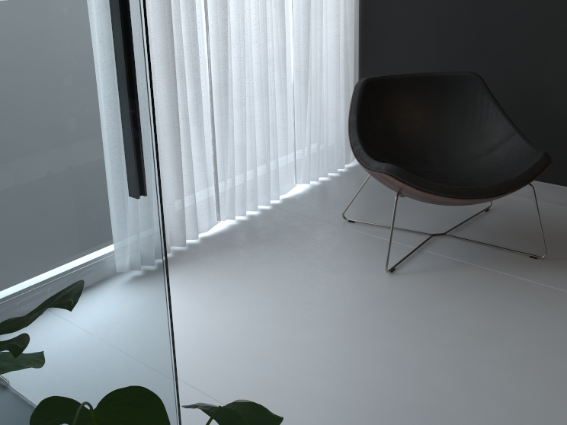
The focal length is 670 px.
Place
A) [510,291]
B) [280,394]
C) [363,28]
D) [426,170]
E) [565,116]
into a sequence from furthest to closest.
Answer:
[363,28] > [565,116] > [426,170] > [510,291] > [280,394]

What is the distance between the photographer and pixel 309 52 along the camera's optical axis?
3.44 m

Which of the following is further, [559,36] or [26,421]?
[559,36]

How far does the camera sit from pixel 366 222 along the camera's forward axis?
10.8 feet

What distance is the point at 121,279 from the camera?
1.35 metres

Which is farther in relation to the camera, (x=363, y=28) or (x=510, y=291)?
(x=363, y=28)

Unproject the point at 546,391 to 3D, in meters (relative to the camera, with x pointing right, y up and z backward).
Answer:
(0.79, -0.53, -2.14)

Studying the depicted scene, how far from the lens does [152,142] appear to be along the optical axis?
1322 millimetres

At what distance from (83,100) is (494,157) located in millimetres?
2282

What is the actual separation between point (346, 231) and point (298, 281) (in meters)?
0.53

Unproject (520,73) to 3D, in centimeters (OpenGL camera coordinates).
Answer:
(117, 69, -336)

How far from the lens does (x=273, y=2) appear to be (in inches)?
127

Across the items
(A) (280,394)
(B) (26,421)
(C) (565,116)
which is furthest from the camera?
(C) (565,116)

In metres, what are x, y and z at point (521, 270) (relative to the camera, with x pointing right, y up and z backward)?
(0.97, -0.23, -2.84)

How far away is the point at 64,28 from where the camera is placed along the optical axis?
1.11m

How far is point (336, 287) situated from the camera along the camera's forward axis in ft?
8.97

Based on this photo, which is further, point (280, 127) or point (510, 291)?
point (280, 127)

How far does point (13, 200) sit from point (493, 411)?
1535 millimetres

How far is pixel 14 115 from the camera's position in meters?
1.07

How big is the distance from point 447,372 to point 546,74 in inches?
68.8

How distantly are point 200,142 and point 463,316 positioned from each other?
1.32 metres

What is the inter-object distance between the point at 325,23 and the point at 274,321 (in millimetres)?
1778

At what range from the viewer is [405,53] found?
371cm
